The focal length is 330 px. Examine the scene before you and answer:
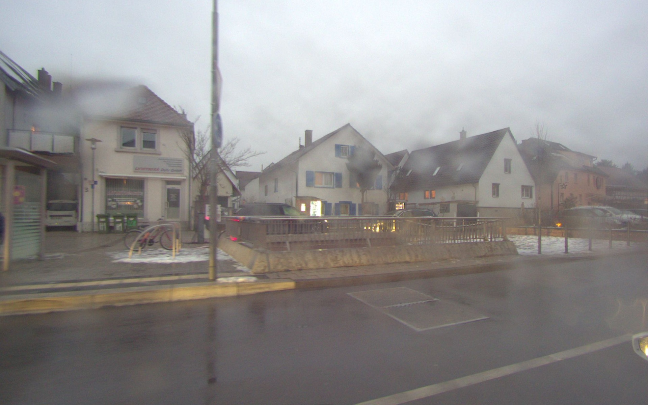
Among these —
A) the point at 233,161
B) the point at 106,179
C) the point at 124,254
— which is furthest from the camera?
the point at 106,179

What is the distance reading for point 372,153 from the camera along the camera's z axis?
1009 inches

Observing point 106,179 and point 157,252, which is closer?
point 157,252

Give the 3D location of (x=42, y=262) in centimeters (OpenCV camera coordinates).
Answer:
(-665, 128, 777)

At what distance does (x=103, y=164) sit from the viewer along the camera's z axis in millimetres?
19048

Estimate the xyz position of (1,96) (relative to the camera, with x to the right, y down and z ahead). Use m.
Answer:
(-16.41, -5.28, 16.78)

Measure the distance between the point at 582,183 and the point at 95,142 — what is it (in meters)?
54.8

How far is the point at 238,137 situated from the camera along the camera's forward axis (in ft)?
49.9

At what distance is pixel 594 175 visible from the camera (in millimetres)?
48054

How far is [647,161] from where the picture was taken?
29.2 metres

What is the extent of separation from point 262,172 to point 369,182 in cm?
1231

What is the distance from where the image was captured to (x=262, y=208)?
14.8 m

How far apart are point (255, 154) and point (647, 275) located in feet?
39.4

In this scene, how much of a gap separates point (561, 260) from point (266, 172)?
2762 centimetres

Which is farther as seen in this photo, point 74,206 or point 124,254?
point 74,206

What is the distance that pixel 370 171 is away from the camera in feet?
81.0

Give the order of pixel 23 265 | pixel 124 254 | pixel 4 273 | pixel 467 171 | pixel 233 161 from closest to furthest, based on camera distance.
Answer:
1. pixel 4 273
2. pixel 23 265
3. pixel 124 254
4. pixel 233 161
5. pixel 467 171

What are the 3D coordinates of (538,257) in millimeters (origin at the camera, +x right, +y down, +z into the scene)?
(5810, 1372, 9091)

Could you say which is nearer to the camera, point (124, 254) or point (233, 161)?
point (124, 254)

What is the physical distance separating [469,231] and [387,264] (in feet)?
10.5

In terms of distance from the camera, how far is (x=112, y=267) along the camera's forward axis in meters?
6.94

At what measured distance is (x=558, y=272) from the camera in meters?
7.59

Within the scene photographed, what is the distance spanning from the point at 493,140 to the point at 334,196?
18.5 metres
